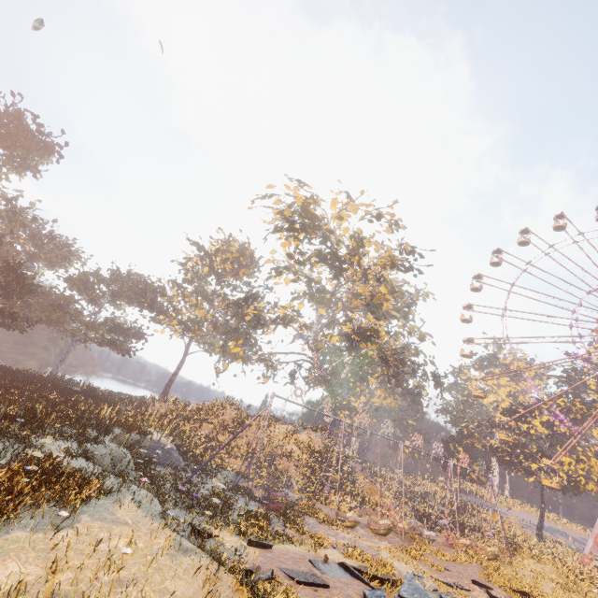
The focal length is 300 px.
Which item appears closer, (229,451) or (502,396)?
(229,451)

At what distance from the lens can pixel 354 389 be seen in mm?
56969

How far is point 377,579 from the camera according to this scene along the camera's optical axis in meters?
11.9

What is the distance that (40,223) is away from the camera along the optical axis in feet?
129

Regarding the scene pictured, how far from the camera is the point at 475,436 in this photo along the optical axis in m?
50.8

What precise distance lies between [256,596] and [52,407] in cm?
1665

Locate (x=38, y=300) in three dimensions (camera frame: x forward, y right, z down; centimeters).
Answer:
(4206, -3661, 20)

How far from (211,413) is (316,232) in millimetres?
22653

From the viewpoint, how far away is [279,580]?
9531mm

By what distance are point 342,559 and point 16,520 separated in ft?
42.1

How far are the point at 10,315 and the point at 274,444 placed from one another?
2546cm

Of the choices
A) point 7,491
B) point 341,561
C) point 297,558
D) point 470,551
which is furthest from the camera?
point 470,551

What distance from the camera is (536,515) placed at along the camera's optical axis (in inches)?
2484

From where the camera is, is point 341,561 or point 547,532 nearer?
point 341,561

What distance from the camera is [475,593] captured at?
49.1 ft

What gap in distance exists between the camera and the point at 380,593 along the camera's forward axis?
10969 millimetres

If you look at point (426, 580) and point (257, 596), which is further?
point (426, 580)

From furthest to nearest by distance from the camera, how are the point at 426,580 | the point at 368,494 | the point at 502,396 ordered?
1. the point at 502,396
2. the point at 368,494
3. the point at 426,580

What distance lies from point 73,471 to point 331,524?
49.9 feet

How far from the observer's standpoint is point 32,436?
39.3 ft

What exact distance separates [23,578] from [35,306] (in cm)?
4899

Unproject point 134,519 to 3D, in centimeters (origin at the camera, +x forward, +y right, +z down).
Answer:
(806, -445, 596)

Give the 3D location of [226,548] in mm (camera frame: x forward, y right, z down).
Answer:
(10711, -2594, 8954)
